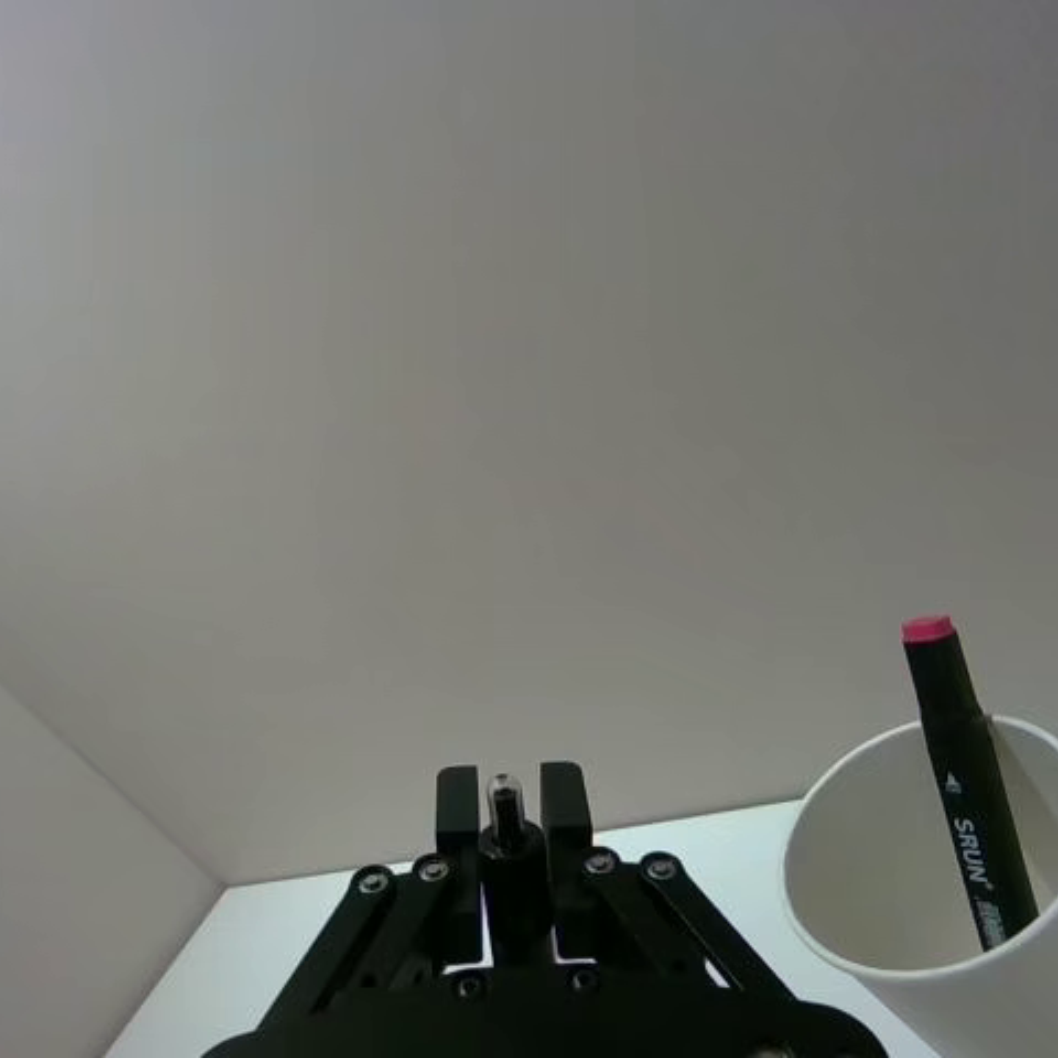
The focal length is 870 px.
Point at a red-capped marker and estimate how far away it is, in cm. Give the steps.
Position in the image: (964, 785)
Opposite edges: (939, 788), (1001, 773)
Apparent span = sqrt((1001 - 939)^2 + (788 - 773)^2) = 64 px
True span ≈ 1.7 cm
Distance = focal length * true span / apparent span = 870 * 1.7 / 64 = 23.1 cm
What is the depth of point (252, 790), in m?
0.748
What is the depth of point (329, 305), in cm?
38.3
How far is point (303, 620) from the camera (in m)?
0.547
